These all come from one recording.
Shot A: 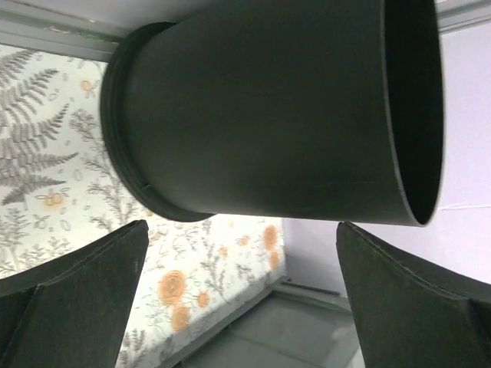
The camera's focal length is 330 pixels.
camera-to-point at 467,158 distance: 406 millimeters.
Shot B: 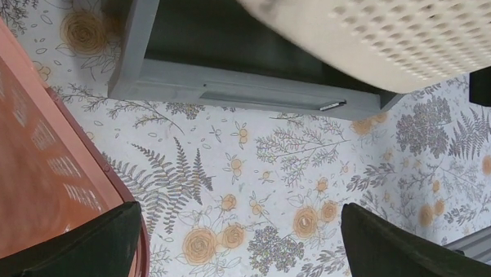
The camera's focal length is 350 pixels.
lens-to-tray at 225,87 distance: 306 millimeters.
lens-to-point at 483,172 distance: 674 millimeters.
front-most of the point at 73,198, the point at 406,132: The point at 73,198.
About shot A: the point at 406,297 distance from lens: 86 millimeters.
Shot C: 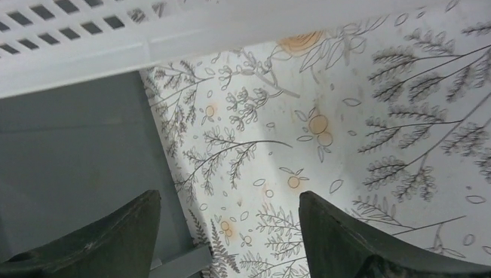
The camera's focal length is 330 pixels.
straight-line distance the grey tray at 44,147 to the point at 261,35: 184 millimeters.
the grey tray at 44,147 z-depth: 224 millimeters.
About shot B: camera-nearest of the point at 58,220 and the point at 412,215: The point at 58,220.
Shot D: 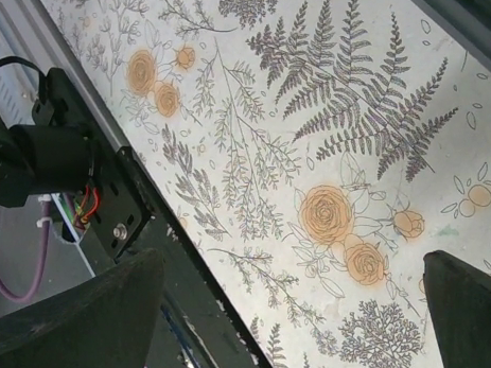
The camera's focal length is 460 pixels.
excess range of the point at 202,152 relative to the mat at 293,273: 51 millimeters.
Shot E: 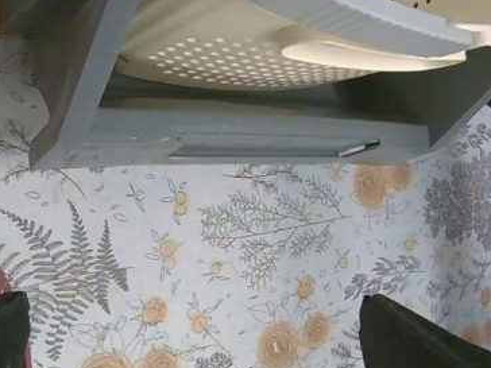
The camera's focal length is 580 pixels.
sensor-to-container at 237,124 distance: 338 millimeters.
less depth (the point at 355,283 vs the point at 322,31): The point at 322,31.
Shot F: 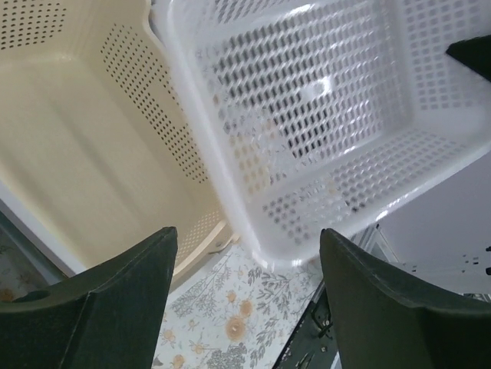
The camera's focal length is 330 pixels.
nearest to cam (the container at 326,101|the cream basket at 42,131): The container.
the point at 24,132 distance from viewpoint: 457 millimeters.
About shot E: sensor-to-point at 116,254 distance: 375 millimeters.
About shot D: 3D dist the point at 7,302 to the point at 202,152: 385 millimeters.
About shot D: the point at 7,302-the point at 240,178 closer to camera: The point at 240,178.
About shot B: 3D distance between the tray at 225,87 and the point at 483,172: 616 millimeters.
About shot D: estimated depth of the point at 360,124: 281 millimeters.
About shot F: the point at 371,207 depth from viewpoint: 349 millimeters.
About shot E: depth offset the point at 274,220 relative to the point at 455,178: -148 millimeters.
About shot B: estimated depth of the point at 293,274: 436 millimeters.
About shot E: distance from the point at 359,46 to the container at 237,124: 89 millimeters.
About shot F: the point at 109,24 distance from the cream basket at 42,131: 177 millimeters.
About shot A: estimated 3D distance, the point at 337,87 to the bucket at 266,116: 50 millimeters.
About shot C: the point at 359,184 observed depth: 191 millimeters.
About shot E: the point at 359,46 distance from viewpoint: 276 millimeters.
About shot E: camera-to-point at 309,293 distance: 476 millimeters.
